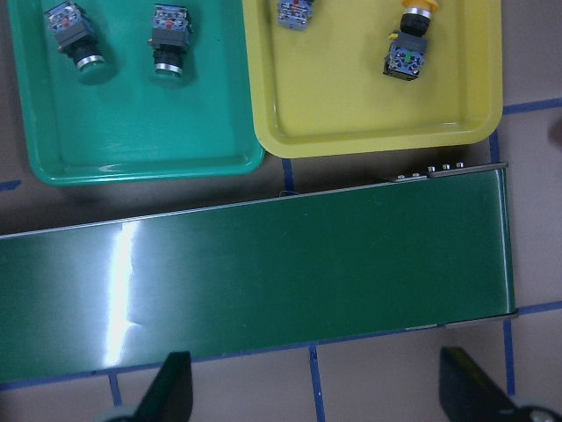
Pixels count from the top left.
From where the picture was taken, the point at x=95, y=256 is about 404 mm away.
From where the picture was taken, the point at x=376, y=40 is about 443 mm away.
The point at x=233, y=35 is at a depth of 439 mm.
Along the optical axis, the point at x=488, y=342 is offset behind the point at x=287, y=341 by 74 mm.
